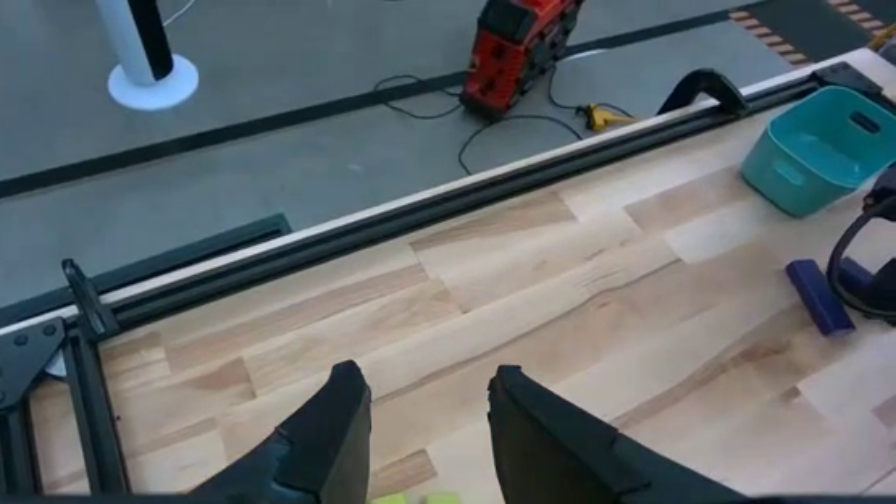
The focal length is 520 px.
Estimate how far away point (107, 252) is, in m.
1.446
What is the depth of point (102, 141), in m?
1.652
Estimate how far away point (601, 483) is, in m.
0.062
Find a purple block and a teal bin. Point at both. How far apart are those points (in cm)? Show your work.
Purple block: pixel (829, 315), depth ≈ 47.2 cm
Teal bin: pixel (825, 146), depth ≈ 60.7 cm
Difference in the image plane ≈ 22.4 cm
Depth difference = 60.7 - 47.2 = 13.5 cm
Straight-line distance = √(difference in the image plane² + depth difference²) = √(22.4² + 13.5²) = 26.2 cm
